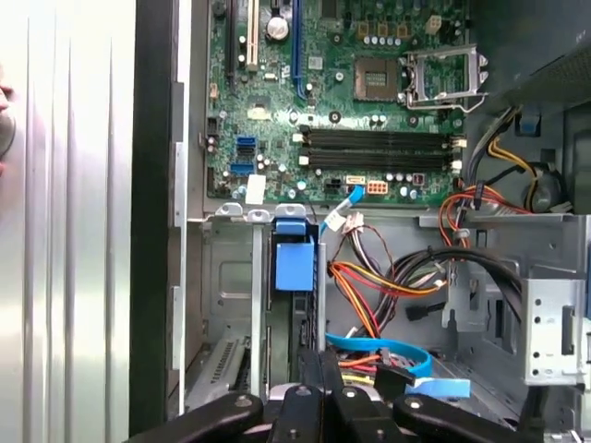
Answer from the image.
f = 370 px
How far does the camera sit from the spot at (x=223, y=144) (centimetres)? 34.2 centimetres.
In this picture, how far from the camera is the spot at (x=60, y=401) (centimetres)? 35.6 centimetres.
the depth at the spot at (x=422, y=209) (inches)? 14.1 inches.
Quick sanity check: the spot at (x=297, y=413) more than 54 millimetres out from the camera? Yes.
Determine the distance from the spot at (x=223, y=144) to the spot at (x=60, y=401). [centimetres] 30.0 centimetres.
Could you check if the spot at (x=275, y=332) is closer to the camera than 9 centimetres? No.
